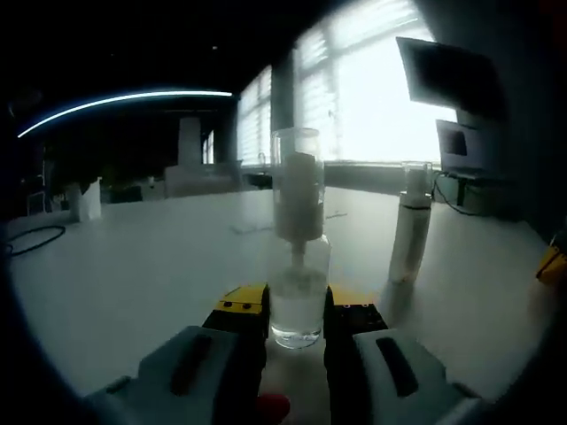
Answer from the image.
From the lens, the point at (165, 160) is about 3573 mm away.
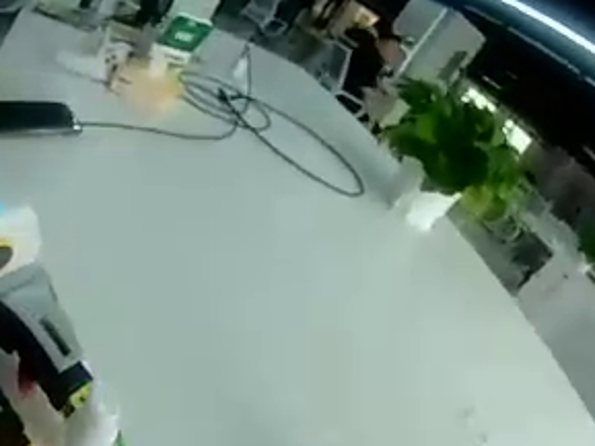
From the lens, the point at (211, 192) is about 585 mm away.
